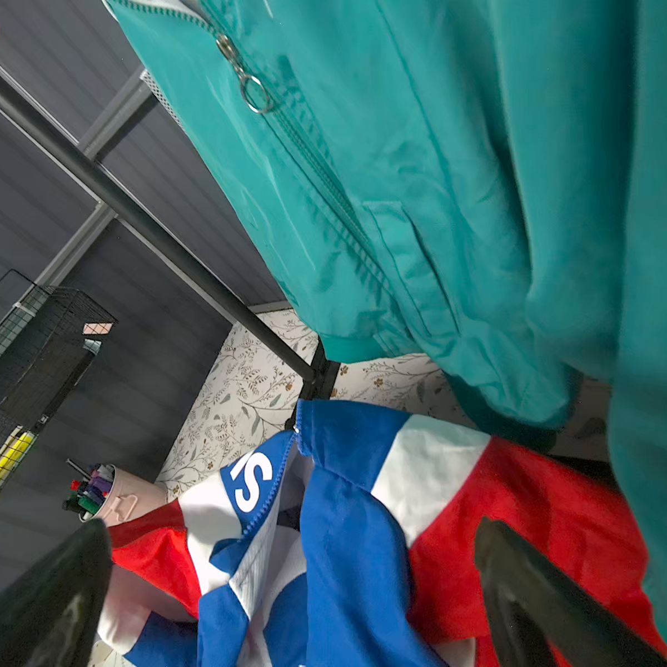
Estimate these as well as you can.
Before grasping, in my camera's picture, do I need to go up or down to point straight at the teal jacket at pixel <539, 190>?

The gripper should go up.

Quick one: is the teal jacket at pixel <539, 190> leftward of the tool tip? True or false?

false

